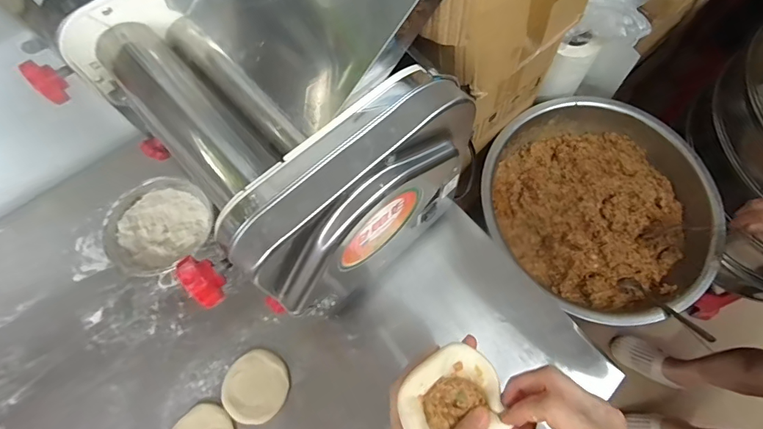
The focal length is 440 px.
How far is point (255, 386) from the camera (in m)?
0.581
